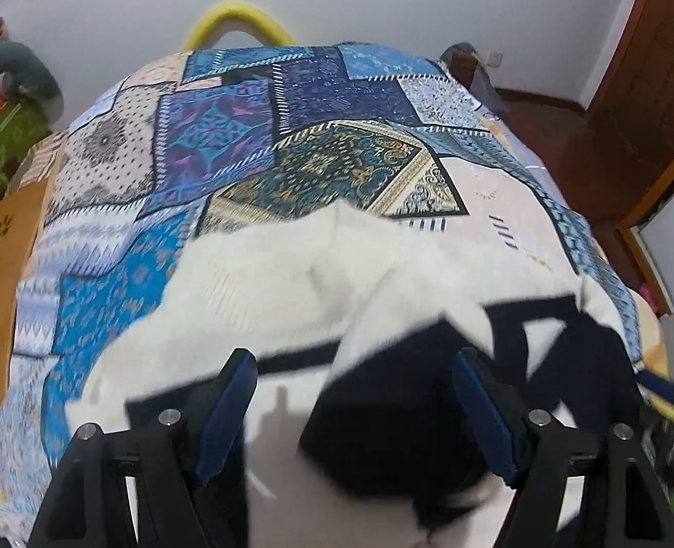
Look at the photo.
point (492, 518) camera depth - 0.14 metres
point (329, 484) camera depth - 0.15 metres
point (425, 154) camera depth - 0.30 metres
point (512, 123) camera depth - 1.35 metres
